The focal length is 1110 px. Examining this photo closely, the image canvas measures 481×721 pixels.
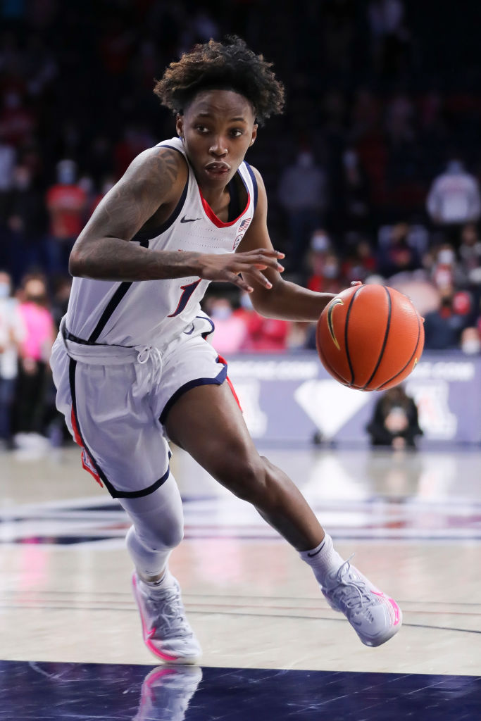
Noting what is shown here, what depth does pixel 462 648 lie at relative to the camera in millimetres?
3551

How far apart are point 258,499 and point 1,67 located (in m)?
15.5

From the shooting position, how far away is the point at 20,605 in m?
4.36

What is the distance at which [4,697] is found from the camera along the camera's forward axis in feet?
9.92

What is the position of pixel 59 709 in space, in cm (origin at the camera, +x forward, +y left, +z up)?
(292, 48, -92)

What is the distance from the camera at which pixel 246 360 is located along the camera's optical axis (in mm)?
11789

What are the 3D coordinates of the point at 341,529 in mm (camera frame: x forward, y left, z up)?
(6258, -573, -956)

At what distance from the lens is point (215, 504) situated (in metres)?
7.52

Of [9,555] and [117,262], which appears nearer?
[117,262]

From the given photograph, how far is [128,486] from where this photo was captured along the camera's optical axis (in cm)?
356

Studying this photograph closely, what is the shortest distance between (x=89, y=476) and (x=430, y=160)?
8.30 metres

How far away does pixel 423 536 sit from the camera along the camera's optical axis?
19.8ft

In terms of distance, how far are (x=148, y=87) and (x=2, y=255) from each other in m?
4.34

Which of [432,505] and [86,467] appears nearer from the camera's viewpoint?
[86,467]

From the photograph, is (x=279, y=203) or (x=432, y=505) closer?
(x=432, y=505)

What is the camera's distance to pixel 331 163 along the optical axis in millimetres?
15320

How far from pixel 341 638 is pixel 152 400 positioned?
3.51 ft

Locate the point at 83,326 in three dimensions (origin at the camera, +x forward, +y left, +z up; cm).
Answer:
(360, 51, 11)

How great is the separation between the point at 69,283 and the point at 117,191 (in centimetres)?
983

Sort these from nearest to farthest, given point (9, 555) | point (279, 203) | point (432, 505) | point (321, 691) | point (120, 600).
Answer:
point (321, 691)
point (120, 600)
point (9, 555)
point (432, 505)
point (279, 203)

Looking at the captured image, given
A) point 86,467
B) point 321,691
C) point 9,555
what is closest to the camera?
point 321,691

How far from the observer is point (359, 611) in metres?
3.33

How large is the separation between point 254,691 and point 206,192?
5.01ft
